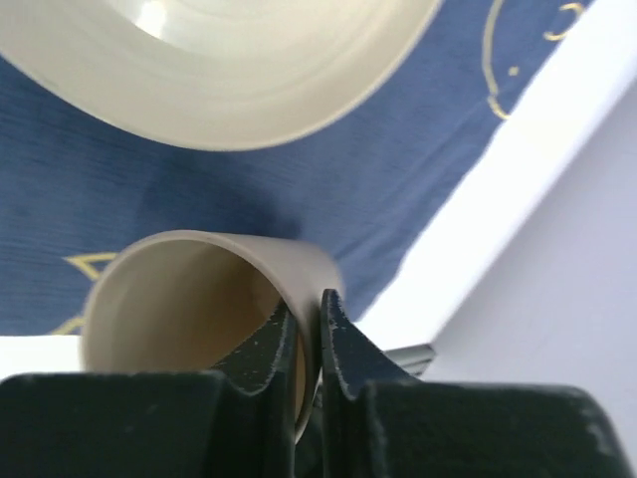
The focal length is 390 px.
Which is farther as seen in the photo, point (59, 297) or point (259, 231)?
point (259, 231)

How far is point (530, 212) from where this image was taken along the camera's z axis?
518 mm

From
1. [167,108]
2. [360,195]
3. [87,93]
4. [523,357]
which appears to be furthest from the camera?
[523,357]

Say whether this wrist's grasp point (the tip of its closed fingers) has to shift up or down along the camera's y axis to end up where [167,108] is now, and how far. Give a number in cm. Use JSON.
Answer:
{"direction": "up", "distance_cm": 7.1}

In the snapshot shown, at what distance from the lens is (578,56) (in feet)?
1.112

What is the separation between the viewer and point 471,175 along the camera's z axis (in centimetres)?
35.1

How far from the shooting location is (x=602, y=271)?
0.504 meters

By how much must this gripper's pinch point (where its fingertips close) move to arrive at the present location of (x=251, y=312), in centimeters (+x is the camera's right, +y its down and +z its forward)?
(-3.4, 1.9, 7.0)

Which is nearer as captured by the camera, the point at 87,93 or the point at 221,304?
the point at 87,93

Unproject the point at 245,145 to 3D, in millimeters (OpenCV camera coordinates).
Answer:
(-31, -41, 165)

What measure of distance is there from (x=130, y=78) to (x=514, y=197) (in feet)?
1.387

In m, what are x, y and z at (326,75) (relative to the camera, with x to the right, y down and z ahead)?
(0.004, -0.078, 0.181)

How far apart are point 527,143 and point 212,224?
0.323m

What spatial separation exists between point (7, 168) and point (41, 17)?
2.26 inches

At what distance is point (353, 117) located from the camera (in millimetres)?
224

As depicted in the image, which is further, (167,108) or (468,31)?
(468,31)

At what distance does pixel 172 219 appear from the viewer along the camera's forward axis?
0.637 feet

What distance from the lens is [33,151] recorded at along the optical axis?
0.141 meters

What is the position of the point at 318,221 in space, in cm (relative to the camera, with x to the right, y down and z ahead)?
(0.0, -1.4, 26.1)

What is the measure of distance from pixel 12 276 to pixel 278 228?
0.436ft

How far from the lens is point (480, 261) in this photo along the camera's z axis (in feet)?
1.664

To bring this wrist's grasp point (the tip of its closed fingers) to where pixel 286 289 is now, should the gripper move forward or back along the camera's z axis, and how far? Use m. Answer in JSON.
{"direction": "back", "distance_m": 0.034}

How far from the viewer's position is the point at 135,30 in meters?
0.134

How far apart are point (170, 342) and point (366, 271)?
0.661 ft

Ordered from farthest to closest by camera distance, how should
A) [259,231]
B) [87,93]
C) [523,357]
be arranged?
[523,357], [259,231], [87,93]

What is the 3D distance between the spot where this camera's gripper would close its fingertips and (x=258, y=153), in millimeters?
87

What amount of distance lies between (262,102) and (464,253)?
352 mm
